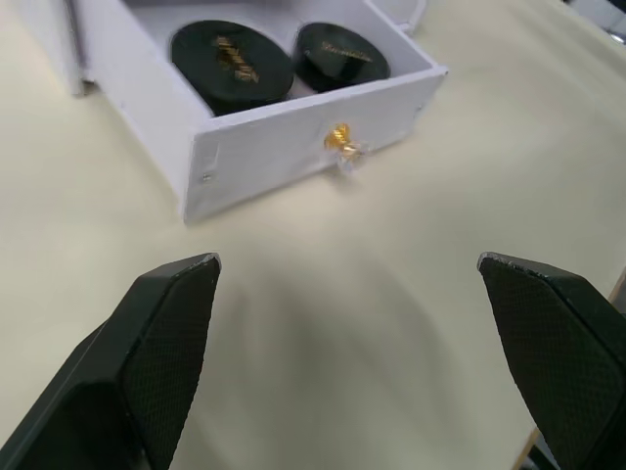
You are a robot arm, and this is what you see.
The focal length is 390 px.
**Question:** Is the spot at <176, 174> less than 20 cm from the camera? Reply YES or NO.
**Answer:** YES

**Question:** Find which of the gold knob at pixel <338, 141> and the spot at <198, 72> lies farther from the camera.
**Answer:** the gold knob at pixel <338, 141>

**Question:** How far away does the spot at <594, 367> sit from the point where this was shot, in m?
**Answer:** 0.061 m

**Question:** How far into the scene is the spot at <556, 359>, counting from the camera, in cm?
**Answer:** 7.1 cm

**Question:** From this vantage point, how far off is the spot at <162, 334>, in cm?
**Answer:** 6.6 cm

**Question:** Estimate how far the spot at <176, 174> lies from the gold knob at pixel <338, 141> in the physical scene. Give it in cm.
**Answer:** 7.1 cm

